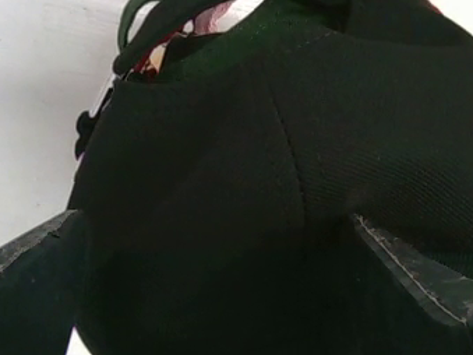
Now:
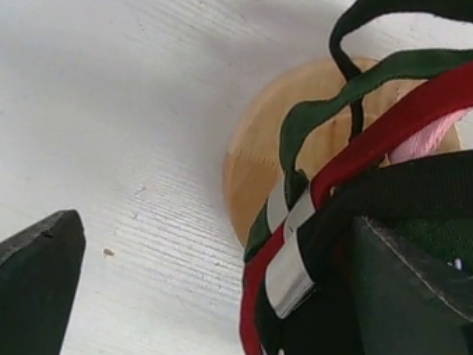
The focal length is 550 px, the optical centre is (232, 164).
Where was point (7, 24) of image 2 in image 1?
out of view
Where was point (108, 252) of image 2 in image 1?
hidden
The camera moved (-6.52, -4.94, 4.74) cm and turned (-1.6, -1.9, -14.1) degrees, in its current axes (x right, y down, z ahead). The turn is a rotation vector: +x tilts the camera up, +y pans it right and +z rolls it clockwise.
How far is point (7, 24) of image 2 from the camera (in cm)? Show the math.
In image 1: out of view, so can't triangulate
Estimated depth ≈ 31.2 cm
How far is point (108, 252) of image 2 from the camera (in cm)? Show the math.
In image 1: hidden, so can't triangulate
Estimated depth ≈ 35.3 cm
